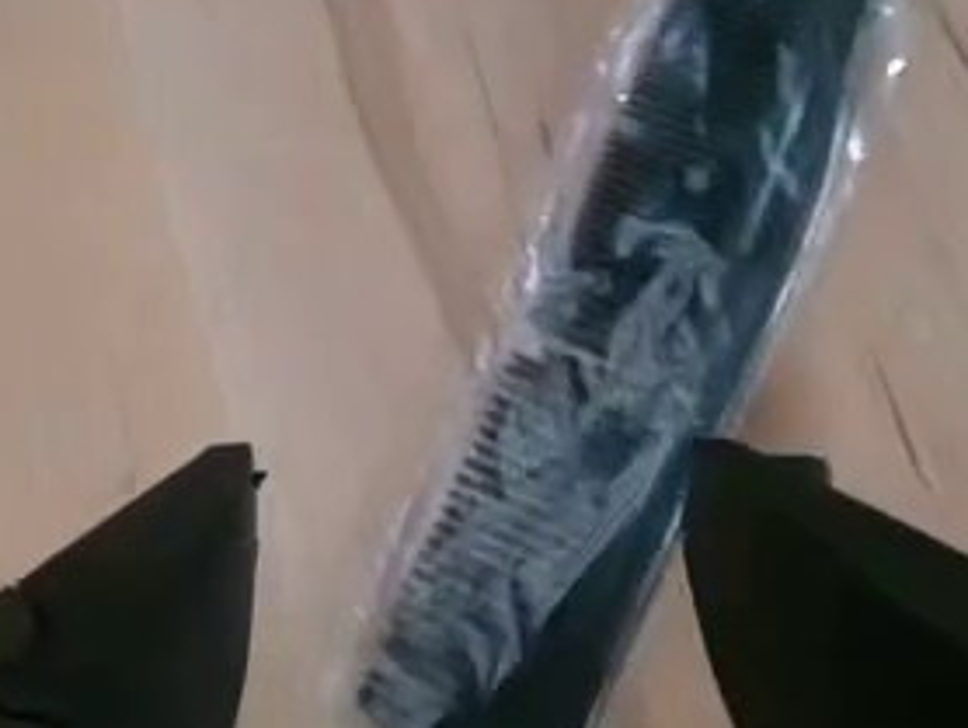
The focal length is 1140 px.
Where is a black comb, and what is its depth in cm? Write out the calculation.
Location: (625, 367)
Opposite edges: (520, 300), (744, 395)
Apparent span = sqrt((744 - 520)**2 + (395 - 300)**2) = 243 px
True span ~ 3.2 cm
Depth = focal length * true span / apparent span = 1140 * 3.2 / 243 = 15.0 cm
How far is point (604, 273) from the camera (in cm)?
15.0
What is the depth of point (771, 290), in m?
0.144
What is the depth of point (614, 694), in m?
0.142
